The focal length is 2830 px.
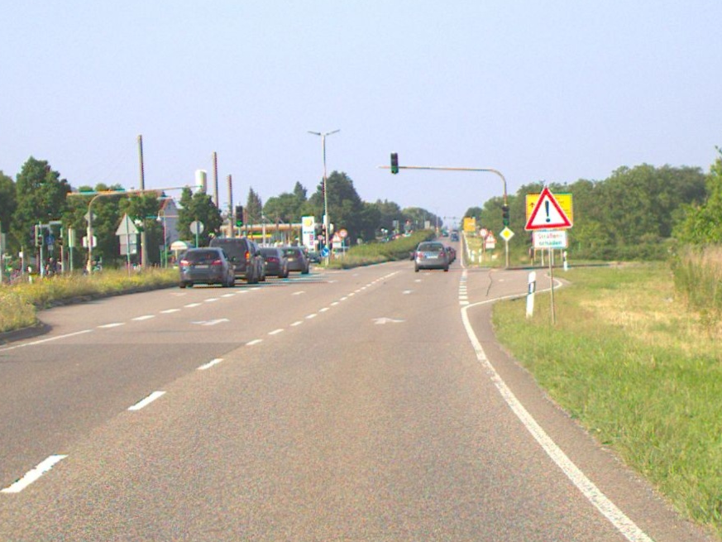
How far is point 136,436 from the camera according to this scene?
2200 cm

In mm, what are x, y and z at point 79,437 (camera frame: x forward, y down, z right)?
(21848, 1271, -2170)

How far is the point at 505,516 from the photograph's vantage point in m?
15.6

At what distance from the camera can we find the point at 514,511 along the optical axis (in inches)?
630

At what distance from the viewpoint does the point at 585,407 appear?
2576 centimetres

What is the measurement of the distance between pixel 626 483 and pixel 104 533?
4.36 metres

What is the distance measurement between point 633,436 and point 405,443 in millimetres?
1707

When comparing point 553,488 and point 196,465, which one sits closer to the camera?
point 553,488

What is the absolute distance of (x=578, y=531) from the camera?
587 inches

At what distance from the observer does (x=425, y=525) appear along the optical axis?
15091 mm

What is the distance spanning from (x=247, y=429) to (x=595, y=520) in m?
7.77

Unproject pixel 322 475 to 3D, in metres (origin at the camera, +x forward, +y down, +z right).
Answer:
(18.17, 1.30, -0.25)

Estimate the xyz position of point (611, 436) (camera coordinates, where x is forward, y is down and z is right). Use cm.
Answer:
(2210, 128, 196)

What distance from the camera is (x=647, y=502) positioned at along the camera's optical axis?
16.6m

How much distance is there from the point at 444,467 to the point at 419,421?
497cm

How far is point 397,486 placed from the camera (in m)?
17.4

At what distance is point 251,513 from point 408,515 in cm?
87

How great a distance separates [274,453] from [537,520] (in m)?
4.84

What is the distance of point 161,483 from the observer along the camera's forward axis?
17709 mm
